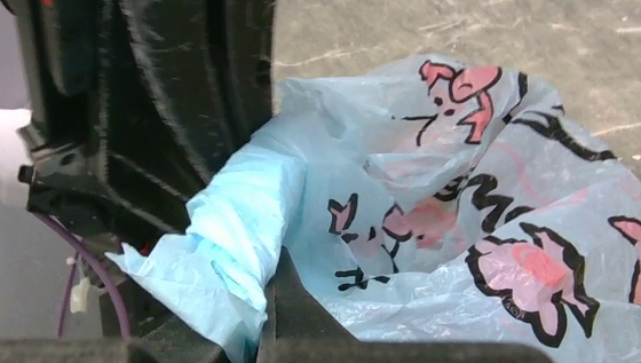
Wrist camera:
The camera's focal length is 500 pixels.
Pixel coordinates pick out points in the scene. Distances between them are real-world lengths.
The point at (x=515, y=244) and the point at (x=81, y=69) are 14.1 centimeters apart.
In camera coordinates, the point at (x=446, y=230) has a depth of 21.9 centimeters.
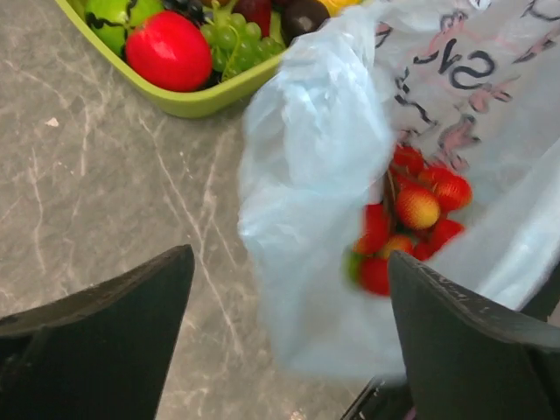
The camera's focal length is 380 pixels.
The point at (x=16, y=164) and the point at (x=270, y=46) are 30.4 centimeters apart.
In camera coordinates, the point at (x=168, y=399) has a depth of 35.6 centimeters.
